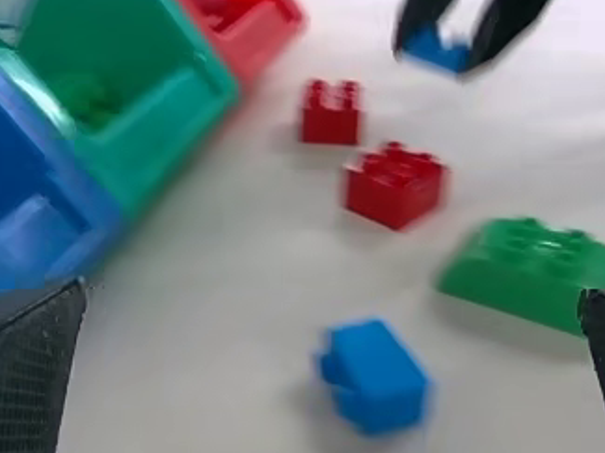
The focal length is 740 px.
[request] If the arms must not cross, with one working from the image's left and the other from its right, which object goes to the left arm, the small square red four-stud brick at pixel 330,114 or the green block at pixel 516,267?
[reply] the small square red four-stud brick
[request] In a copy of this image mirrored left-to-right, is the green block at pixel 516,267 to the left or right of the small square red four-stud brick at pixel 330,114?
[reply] left
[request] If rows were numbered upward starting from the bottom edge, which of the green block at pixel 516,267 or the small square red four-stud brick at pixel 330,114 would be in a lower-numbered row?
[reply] the green block
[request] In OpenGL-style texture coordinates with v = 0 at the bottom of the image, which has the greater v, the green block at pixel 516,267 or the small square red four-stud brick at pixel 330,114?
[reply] the small square red four-stud brick
